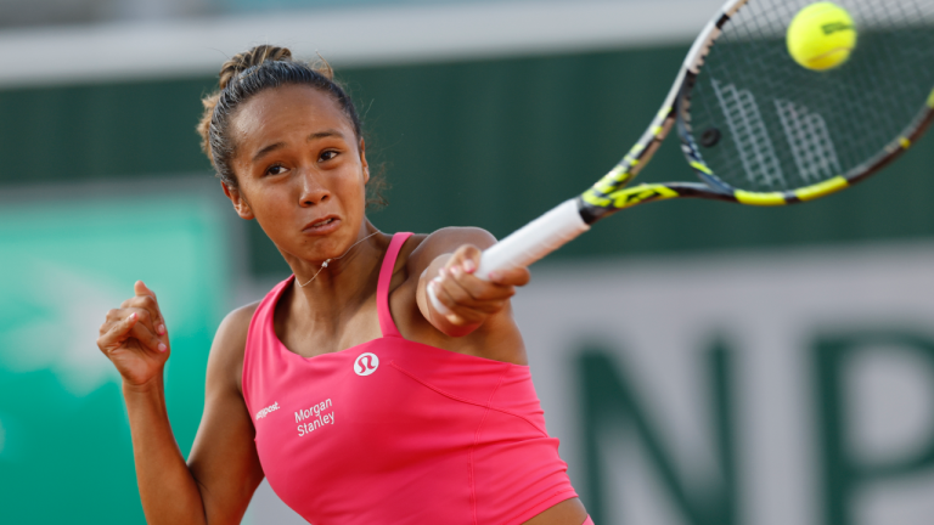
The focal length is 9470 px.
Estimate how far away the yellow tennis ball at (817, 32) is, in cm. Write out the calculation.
Endpoints: (785, 36), (856, 36)
Physical size ≈ 6.7 cm
Size in pixels = 856 - 785 = 71 px
Distance = focal length × physical size / size in pixels = 9470 × 6.7 / 71 = 893.6 cm
